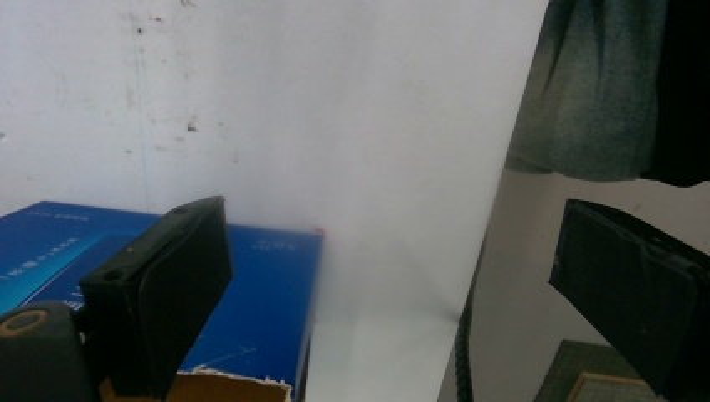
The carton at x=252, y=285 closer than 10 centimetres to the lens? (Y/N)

N.

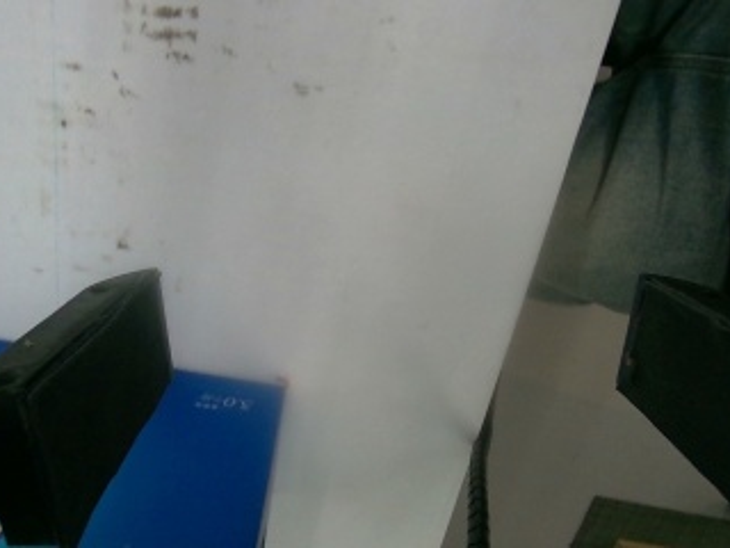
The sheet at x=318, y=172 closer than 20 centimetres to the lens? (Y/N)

N.

